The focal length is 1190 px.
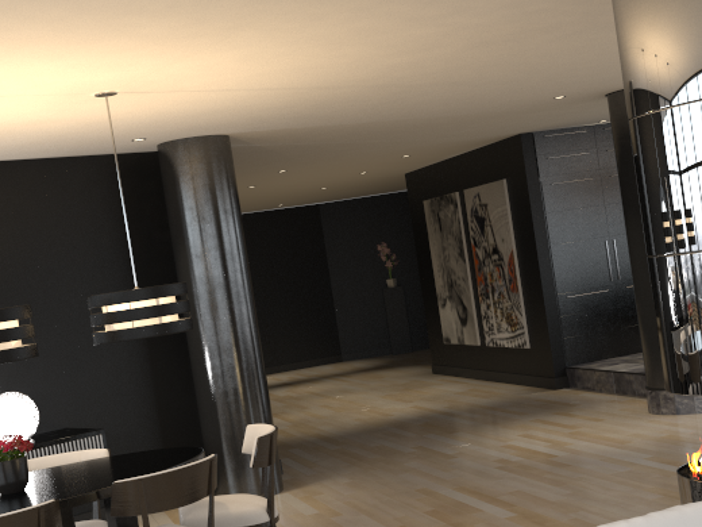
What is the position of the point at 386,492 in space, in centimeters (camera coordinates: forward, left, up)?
(840, -25, -163)

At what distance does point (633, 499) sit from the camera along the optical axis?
7042 mm

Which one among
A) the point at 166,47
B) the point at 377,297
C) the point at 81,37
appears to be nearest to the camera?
the point at 81,37

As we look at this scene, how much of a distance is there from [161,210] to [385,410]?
456cm

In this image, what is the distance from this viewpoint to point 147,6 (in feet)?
15.3

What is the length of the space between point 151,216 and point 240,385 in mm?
1528

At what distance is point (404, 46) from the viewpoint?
250 inches

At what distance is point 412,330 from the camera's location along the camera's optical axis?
20.4 metres

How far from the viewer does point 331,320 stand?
20395 mm

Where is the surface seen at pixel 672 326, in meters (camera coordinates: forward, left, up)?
(4.95, -1.35, -0.26)

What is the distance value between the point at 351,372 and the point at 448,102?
31.6 feet

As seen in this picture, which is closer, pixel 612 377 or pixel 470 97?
pixel 470 97

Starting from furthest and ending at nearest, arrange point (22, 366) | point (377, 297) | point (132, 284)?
point (377, 297)
point (132, 284)
point (22, 366)

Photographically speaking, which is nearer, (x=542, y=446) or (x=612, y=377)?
(x=542, y=446)

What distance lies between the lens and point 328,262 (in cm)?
2042

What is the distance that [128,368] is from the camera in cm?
907

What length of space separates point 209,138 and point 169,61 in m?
3.07

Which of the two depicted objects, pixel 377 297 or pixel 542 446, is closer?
pixel 542 446

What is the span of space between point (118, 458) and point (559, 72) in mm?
4000

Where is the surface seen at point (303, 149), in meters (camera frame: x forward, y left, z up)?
(10.94, 0.43, 1.04)

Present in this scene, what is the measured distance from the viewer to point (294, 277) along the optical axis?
20242 mm

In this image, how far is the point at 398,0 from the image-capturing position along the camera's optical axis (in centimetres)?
521

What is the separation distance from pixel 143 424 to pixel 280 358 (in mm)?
11015
